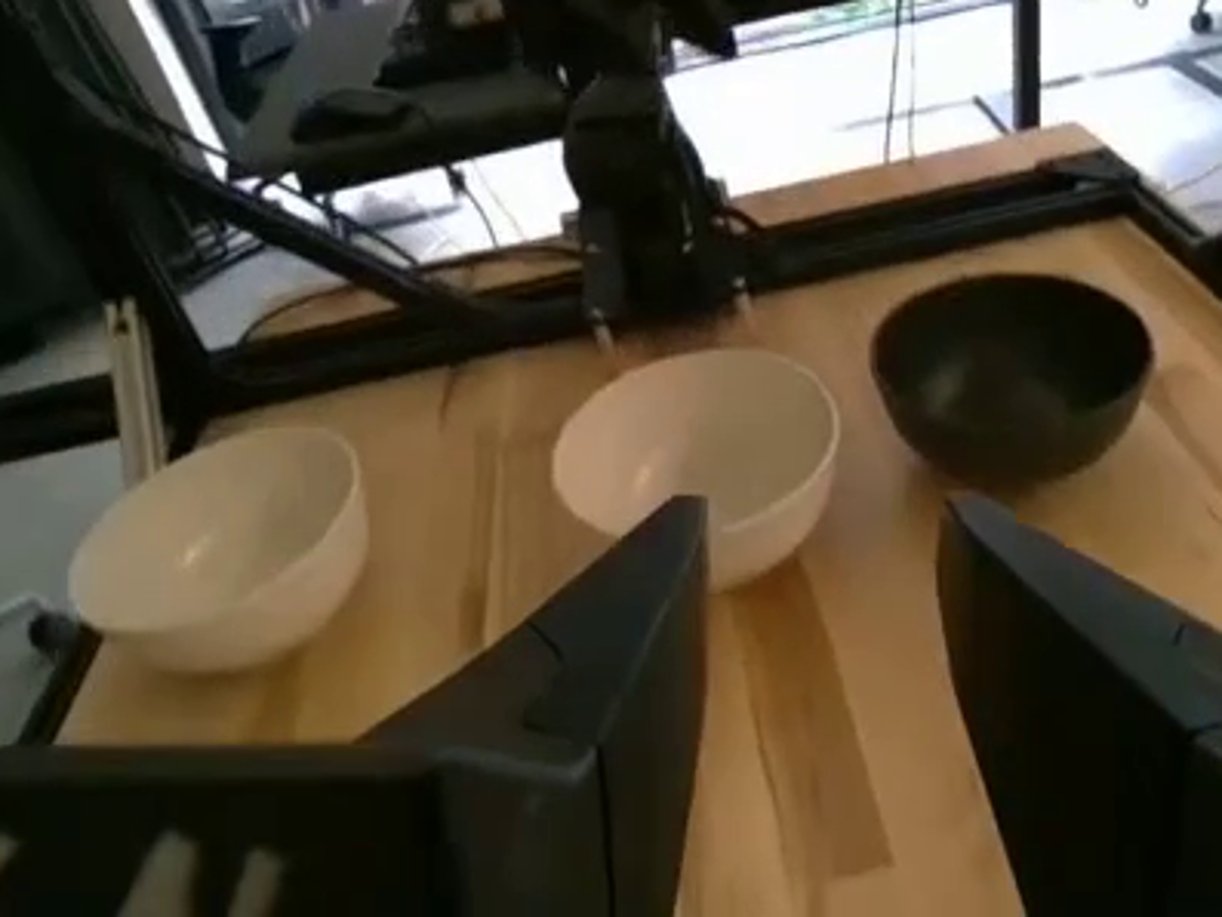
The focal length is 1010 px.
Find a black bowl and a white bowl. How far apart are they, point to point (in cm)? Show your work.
Black bowl: at (1011, 352), depth ≈ 60.9 cm
White bowl: at (217, 564), depth ≈ 57.7 cm
Gap across the image ≈ 48.3 cm
Depth gap = 60.9 - 57.7 = 3.2 cm
Total distance = √(gap across the image² + depth gap²) = √(48.3² + 3.2²) = 48.4 cm
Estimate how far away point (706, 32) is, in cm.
48.5
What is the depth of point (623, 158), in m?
0.672
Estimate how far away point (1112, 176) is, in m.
0.804
